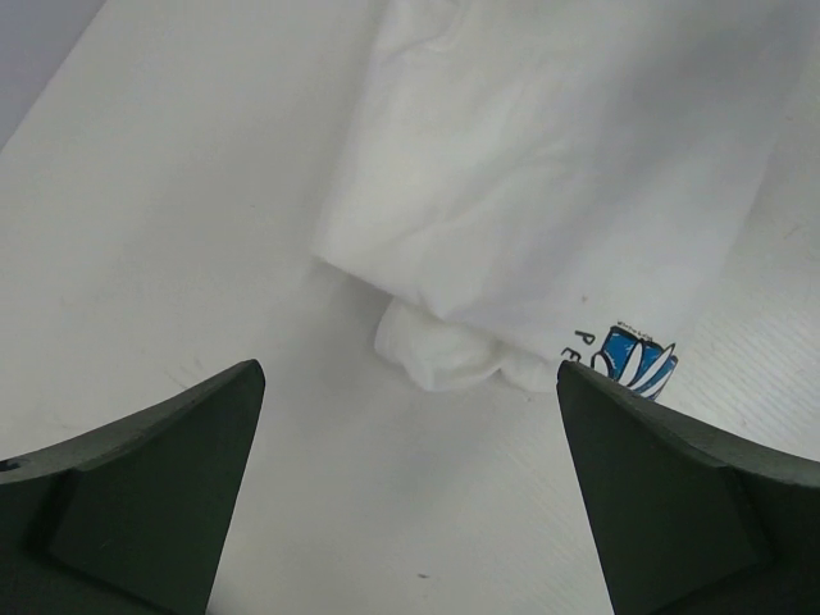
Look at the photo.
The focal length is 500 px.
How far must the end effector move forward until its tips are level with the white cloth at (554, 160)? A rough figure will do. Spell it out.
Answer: Six inches.
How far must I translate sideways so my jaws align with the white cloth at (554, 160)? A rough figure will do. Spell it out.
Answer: Three inches right.
